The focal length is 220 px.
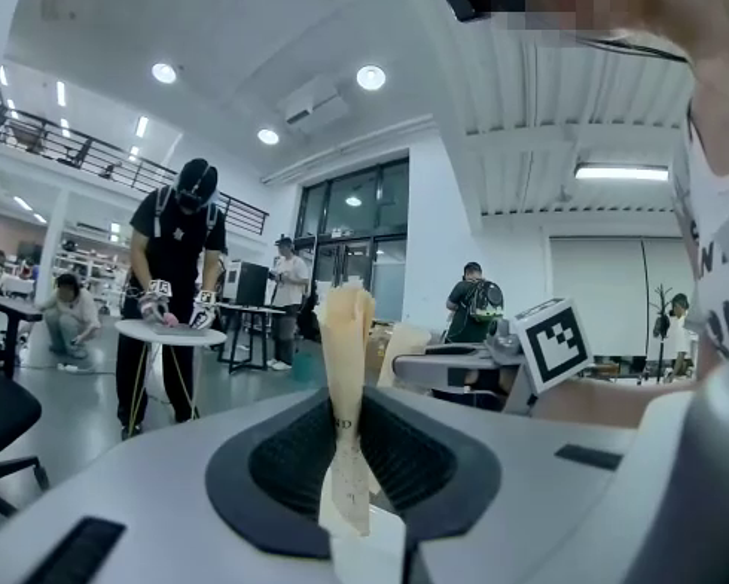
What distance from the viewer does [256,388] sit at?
190.4cm

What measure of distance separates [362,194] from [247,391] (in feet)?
15.717

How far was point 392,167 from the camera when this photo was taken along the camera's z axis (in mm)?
4825

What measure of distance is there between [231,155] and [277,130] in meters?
1.574

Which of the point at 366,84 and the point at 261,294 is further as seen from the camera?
the point at 366,84

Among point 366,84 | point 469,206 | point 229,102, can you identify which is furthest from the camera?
point 229,102

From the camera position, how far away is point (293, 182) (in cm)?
583.5

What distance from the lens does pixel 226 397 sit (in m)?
1.563

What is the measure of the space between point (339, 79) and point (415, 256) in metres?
3.917

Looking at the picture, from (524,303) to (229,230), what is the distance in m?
6.530

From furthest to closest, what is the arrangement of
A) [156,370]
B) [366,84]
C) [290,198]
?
1. [290,198]
2. [366,84]
3. [156,370]

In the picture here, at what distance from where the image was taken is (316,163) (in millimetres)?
5226

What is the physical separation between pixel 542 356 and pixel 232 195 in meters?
6.859

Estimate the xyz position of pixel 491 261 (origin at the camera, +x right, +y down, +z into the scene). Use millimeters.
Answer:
(2016, -461, 3346)

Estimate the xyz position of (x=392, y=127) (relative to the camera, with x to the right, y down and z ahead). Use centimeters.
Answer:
(65.5, -347.2, 411.0)

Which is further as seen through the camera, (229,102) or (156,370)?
(229,102)

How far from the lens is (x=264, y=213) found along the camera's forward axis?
6052 millimetres

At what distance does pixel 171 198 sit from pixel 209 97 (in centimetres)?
555.1

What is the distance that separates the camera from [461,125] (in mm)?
1591

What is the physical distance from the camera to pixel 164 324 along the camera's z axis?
0.817 meters

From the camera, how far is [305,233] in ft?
19.134

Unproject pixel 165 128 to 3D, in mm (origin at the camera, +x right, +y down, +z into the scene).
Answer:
(-5229, -4359, 3786)
